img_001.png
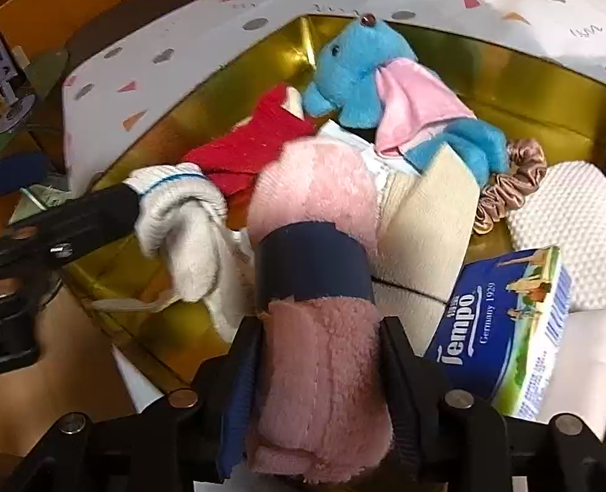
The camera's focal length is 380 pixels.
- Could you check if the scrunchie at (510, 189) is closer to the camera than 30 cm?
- yes
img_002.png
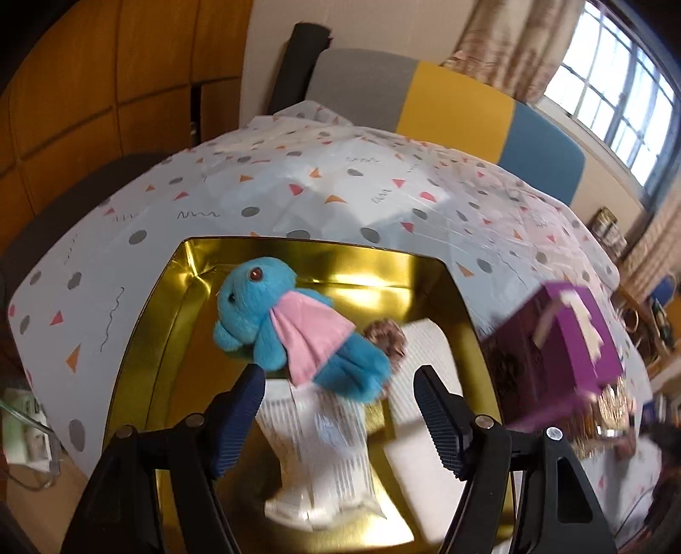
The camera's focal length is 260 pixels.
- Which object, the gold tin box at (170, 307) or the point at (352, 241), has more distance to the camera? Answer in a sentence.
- Between the gold tin box at (170, 307) and the point at (352, 241), the greater distance from the camera belongs to the point at (352, 241).
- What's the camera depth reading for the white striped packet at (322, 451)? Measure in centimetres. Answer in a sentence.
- The image puts the white striped packet at (322, 451) at a depth of 14.7 cm.
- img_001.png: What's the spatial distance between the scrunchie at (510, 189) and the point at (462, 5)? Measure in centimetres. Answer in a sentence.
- The point at (462, 5) lies at a distance from the scrunchie at (510, 189) of about 31.7 cm.
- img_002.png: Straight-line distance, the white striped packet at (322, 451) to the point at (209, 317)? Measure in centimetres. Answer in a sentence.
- The distance separating the white striped packet at (322, 451) and the point at (209, 317) is roughly 16.4 cm.
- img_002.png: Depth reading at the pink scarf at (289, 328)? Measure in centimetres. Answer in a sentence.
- The z-distance from the camera to the pink scarf at (289, 328) is 18.3 cm.
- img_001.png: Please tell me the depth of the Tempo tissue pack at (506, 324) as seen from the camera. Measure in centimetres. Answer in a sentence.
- The range from the camera to the Tempo tissue pack at (506, 324) is 12.3 cm.
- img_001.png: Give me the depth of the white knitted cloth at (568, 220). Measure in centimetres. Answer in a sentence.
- Relative to the camera, the white knitted cloth at (568, 220) sits at a depth of 15.7 cm.
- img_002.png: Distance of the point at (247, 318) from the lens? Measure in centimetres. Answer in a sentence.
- Looking through the camera, the point at (247, 318) is about 18.2 cm away.
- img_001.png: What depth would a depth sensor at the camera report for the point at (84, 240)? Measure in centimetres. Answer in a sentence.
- The distance from the camera to the point at (84, 240) is 10.5 cm.
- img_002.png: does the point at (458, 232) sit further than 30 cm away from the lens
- yes
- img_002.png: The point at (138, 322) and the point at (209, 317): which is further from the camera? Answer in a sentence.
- Comparing the point at (209, 317) and the point at (138, 322), the more distant object is the point at (209, 317).
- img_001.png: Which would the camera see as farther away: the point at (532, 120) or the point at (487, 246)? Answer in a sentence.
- Of the two, the point at (532, 120) and the point at (487, 246), the farther is the point at (532, 120).
